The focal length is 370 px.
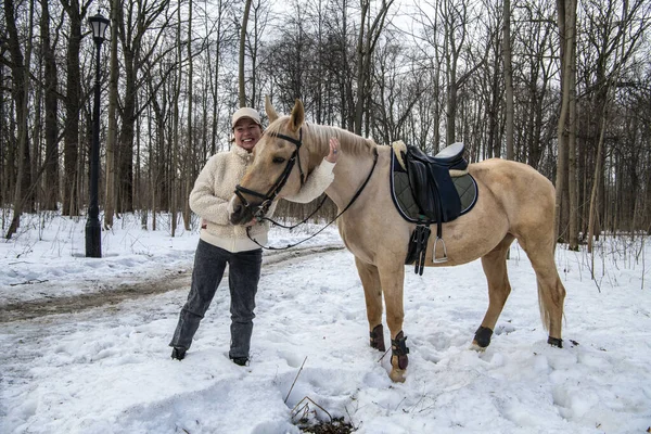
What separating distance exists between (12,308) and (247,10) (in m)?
10.3

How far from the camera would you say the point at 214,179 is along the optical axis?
2.91 m

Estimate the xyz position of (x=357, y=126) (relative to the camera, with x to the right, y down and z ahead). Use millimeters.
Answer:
(1193, -3377, 13938)

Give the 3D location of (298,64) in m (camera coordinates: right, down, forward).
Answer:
(-1.50, -8.58, 21.03)

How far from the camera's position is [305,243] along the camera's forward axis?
41.3ft

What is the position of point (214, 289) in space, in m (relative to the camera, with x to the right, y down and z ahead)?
(-0.89, 0.57, 2.98)

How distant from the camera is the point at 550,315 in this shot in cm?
354

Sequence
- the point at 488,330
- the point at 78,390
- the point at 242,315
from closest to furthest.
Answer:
the point at 78,390, the point at 242,315, the point at 488,330

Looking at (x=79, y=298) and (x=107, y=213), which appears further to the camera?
(x=107, y=213)

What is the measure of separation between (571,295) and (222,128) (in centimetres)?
2478

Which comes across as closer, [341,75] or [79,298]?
[79,298]

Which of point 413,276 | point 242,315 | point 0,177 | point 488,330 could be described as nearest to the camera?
point 242,315

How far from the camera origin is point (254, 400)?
2426 millimetres

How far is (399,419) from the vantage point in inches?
92.0

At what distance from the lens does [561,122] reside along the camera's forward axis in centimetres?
781

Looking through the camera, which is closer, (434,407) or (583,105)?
(434,407)

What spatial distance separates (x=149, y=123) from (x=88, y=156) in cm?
576

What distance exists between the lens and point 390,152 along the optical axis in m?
3.29

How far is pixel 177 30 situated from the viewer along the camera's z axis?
47.3 feet

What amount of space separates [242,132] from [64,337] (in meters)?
2.56

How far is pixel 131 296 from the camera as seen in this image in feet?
17.6

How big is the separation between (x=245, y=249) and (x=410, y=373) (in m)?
1.65

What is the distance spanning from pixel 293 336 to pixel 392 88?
73.1ft
